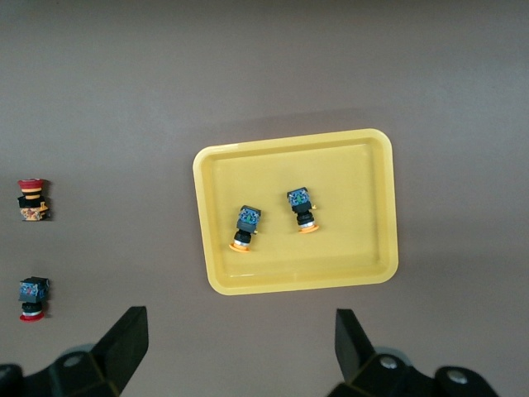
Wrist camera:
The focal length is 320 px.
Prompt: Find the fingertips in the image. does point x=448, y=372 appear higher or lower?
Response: Point x=448, y=372 is lower in the image.

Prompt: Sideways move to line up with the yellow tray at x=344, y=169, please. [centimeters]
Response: 15.0cm to the right to line up with the yellow tray at x=344, y=169.

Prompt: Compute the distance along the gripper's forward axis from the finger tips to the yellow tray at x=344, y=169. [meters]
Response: That'd be 0.402m.

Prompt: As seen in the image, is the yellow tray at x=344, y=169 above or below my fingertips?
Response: The yellow tray at x=344, y=169 appears above the fingertips in the image.

